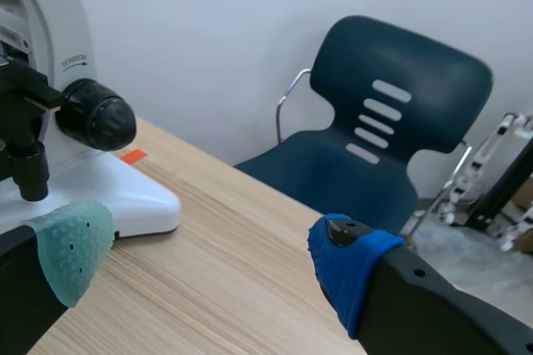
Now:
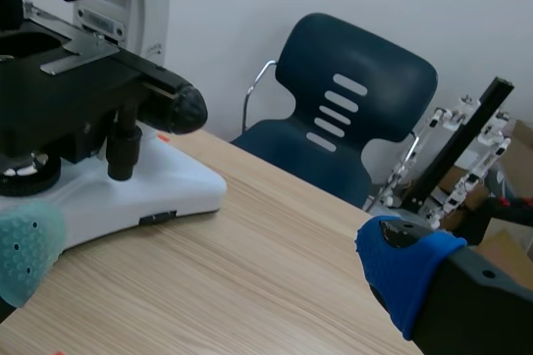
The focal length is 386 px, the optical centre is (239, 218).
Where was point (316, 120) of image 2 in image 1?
[357, 130]
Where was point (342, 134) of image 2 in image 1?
[385, 145]
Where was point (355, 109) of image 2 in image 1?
[398, 117]
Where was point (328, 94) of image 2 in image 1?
[367, 102]
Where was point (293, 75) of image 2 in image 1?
[329, 82]
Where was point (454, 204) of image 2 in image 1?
[532, 223]
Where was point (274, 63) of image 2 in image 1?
[308, 71]
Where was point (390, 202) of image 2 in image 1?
[450, 219]
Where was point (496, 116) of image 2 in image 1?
out of view
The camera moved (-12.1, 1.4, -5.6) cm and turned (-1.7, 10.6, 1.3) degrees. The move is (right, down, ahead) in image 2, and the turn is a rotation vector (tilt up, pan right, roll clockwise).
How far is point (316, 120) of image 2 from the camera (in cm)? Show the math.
Same point in image 1: (357, 130)
Lens distortion: small
With the camera's turn undone = (357, 130) rotated by (1.7, -10.6, -1.3) degrees = (281, 120)
Parallax in x = 281 − 316 = -35 px
Pixels from centre = 281 − 239 = 42 px
Depth = (focal length × move right − pixels from centre × move ahead) ÷ parallax = (386 × (-12.1) − 42 × (-5.6)) ÷ (-35) = (-4670.6 − (-235.2)) ÷ (-35) = -4435.4 ÷ (-35) = 126.7 cm
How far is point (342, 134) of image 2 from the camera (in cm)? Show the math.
Same point in image 1: (385, 145)
Lens distortion: small
With the camera's turn undone = (385, 145) rotated by (1.7, -10.6, -1.3) degrees = (307, 135)
Parallax in x = 307 − 342 = -35 px
Pixels from centre = 307 − 239 = 68 px
Depth = (focal length × move right − pixels from centre × move ahead) ÷ parallax = (386 × (-12.1) − 68 × (-5.6)) ÷ (-35) = (-4670.6 − (-380.8)) ÷ (-35) = -4289.8 ÷ (-35) = 122.6 cm
